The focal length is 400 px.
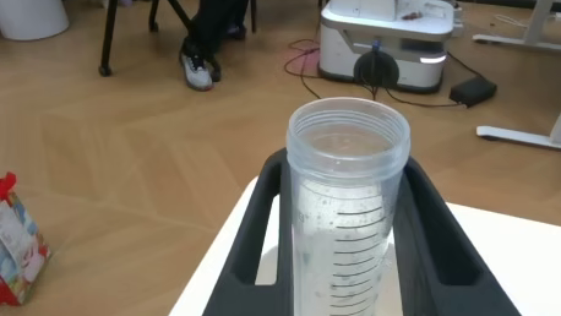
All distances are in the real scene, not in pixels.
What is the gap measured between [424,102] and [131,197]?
1.246 m

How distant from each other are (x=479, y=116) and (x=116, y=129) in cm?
149.2

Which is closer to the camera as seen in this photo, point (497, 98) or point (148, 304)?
point (148, 304)

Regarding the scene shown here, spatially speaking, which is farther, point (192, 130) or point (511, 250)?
point (192, 130)

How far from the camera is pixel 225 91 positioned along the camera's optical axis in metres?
1.847

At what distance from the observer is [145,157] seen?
1496mm

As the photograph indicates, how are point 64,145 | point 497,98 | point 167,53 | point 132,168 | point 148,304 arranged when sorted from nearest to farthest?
1. point 148,304
2. point 132,168
3. point 64,145
4. point 497,98
5. point 167,53

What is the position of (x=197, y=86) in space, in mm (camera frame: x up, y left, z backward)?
(321, 368, -1835)

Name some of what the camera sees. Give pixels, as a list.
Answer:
- emptied clear test tube (343, 224)

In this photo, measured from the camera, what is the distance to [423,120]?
5.287 ft

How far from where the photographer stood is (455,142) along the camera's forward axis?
1.495m

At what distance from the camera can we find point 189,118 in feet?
5.526

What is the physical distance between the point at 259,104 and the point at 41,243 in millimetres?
972

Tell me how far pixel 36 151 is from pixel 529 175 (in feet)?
5.941

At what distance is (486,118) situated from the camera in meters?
1.614

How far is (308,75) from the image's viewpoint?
1942 millimetres

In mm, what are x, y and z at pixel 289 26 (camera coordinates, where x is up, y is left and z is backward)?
(783, -60, -2407)

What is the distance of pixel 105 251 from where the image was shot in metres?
1.162
